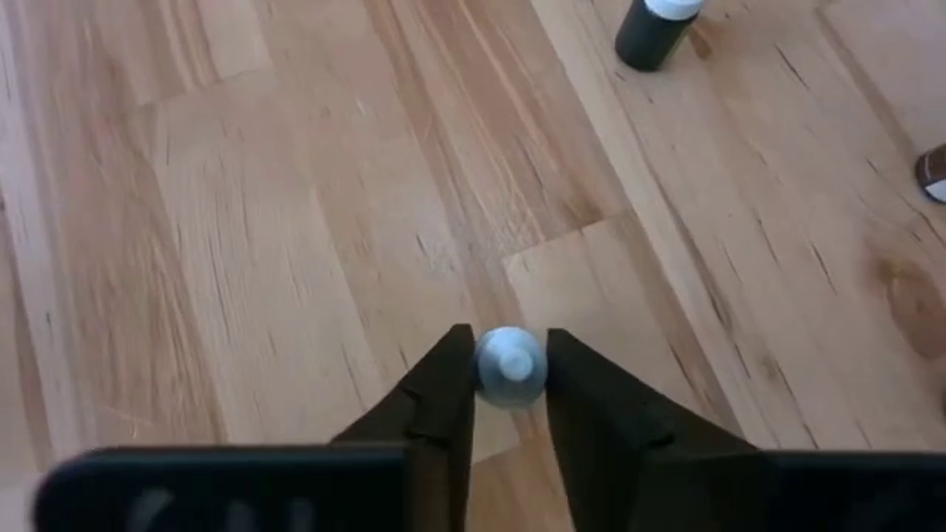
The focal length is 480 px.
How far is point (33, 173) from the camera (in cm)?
14.3
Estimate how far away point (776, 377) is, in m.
0.134
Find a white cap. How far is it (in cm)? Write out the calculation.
Location: (510, 364)
Endpoints: (511, 327), (511, 407)
Size in the image = 407 - 327 = 80 px
Actual size ≈ 1.6 cm
Depth = focal length * actual size / size in the image = 480 * 1.6 / 80 = 9.6 cm
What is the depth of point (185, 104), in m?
0.150
